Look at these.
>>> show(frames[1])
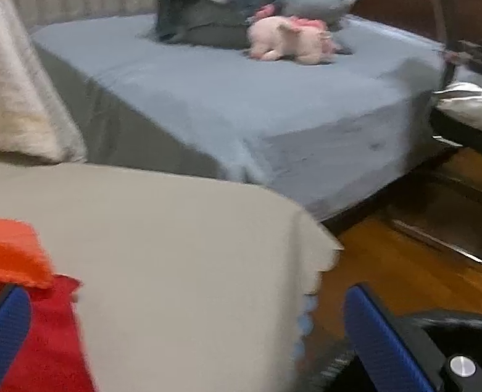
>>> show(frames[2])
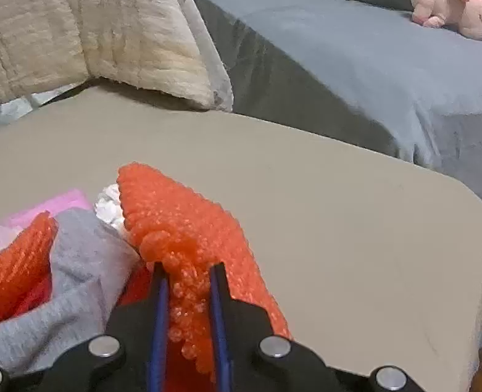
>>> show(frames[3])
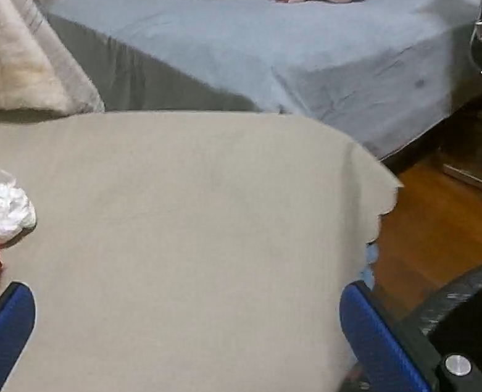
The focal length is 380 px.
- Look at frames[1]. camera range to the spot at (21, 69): 458 millimeters.
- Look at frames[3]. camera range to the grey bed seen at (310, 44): 717 millimeters.
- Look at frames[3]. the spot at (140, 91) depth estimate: 970 millimeters.
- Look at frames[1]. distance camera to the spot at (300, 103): 880 millimeters.
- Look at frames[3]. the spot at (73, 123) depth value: 432 millimeters.
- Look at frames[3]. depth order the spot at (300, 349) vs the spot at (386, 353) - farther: The spot at (300, 349).
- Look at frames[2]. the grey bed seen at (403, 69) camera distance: 650 millimeters.
